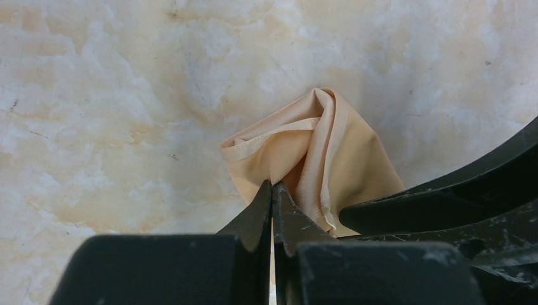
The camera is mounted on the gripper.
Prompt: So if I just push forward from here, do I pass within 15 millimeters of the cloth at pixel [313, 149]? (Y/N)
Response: N

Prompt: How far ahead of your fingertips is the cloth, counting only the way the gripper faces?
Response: ~11 millimeters

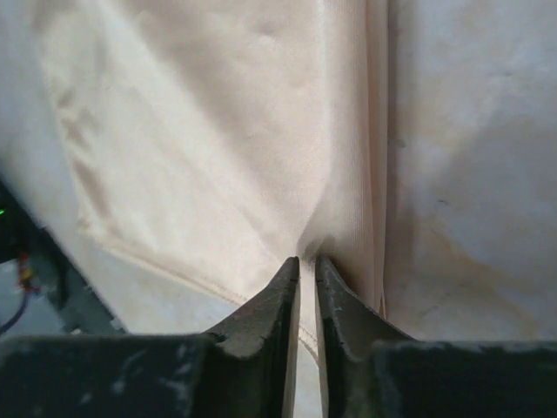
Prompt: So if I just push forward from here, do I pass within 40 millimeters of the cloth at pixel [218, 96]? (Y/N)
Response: N

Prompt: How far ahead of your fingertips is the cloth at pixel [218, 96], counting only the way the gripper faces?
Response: ~58 millimeters

